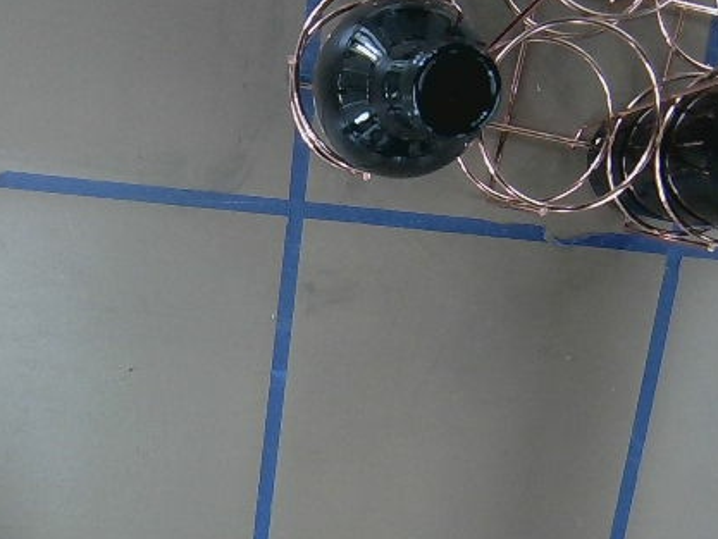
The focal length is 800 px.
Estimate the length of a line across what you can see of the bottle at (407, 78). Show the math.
Real size ≈ 6.9 cm
Opposite edges: (335, 151), (462, 24)
Size in the image = √((462 - 335)² + (151 - 24)²) = 180 px
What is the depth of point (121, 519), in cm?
52.4
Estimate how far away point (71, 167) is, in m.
0.475
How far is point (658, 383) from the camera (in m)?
0.516
